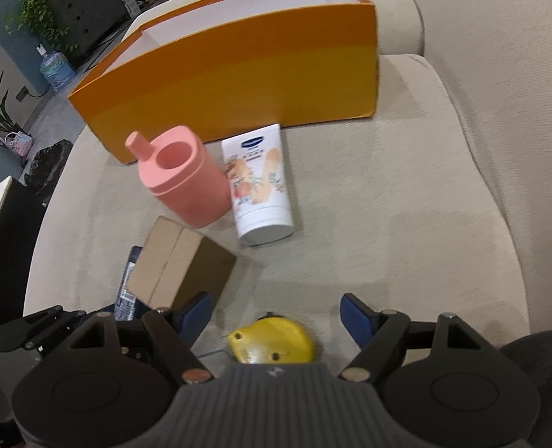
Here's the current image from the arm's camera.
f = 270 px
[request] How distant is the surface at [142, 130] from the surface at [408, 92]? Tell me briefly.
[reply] Somewhere around 0.295 m.
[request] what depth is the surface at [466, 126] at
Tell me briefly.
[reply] Somewhere near 0.246 m.
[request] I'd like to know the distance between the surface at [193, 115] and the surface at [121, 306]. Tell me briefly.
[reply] Roughly 0.182 m in a straight line.
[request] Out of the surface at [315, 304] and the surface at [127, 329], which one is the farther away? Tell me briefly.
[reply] The surface at [315, 304].
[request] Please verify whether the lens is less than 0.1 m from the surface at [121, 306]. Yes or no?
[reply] No
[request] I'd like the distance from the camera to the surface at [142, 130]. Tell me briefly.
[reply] Close to 0.245 m.
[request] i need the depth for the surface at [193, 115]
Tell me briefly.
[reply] 0.237 m from the camera.
